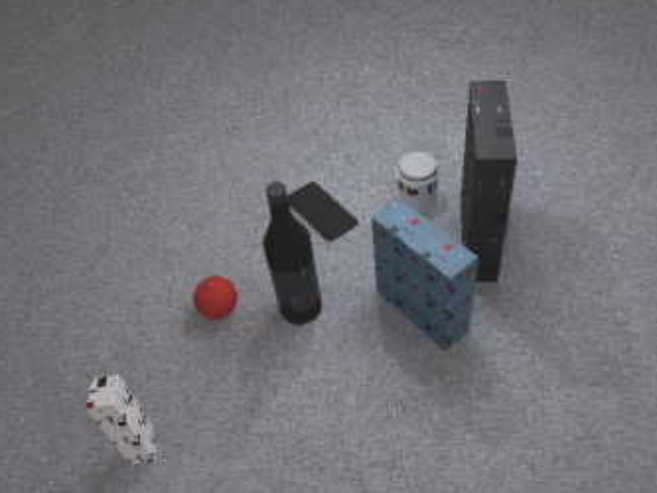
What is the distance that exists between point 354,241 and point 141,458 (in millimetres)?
522

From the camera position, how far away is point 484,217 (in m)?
1.017

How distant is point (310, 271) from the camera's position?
1.039 m

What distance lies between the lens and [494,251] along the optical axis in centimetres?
107.9

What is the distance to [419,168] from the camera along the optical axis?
120.0 cm

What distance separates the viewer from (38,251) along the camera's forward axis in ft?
4.254

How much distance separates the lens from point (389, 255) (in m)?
1.030

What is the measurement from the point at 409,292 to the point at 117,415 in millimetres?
470

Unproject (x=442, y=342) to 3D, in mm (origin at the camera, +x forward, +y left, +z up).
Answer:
(1054, -187, -154)

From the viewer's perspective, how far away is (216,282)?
1.116 metres

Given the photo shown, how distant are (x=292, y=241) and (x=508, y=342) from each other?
399 mm

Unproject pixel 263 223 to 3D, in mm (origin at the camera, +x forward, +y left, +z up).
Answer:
(1287, 131, 47)

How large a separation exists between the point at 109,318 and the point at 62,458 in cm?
24.9

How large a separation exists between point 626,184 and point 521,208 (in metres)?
0.222

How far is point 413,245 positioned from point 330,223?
328mm

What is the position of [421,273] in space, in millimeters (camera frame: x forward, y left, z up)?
(976, -142, -40)

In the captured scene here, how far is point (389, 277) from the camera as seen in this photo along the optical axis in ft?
3.536

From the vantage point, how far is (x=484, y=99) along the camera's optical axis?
1.005m
